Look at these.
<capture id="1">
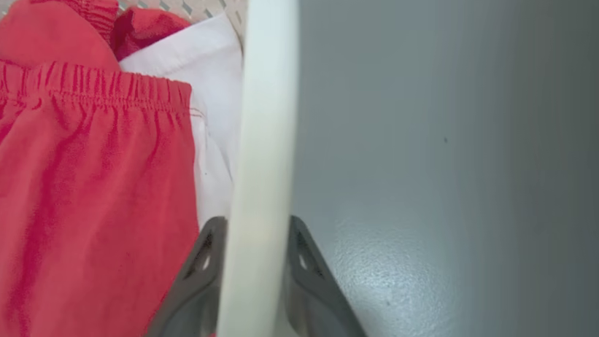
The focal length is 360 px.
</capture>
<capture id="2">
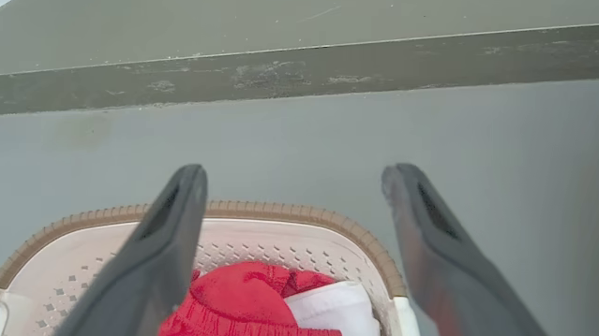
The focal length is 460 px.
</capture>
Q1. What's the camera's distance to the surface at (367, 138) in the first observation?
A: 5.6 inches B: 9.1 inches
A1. B: 9.1 inches

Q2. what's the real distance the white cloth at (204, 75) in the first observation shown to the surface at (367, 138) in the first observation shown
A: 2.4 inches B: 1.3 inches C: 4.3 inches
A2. C: 4.3 inches

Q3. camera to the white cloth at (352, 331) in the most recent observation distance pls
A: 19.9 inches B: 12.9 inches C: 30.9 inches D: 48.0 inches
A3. B: 12.9 inches

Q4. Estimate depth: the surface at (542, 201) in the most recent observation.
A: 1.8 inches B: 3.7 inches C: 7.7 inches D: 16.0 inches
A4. D: 16.0 inches

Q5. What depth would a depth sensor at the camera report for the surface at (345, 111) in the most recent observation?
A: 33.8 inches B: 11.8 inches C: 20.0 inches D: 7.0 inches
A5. C: 20.0 inches

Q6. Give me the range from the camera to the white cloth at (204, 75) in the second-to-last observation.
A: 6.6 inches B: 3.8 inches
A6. A: 6.6 inches

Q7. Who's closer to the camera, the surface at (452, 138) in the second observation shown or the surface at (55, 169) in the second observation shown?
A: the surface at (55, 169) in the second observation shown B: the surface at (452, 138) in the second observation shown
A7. B: the surface at (452, 138) in the second observation shown

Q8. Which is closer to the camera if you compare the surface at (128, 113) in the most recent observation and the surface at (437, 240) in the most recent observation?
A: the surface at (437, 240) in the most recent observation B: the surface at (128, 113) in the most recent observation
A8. A: the surface at (437, 240) in the most recent observation

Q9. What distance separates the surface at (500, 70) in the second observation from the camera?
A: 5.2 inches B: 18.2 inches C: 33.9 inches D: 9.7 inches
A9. B: 18.2 inches

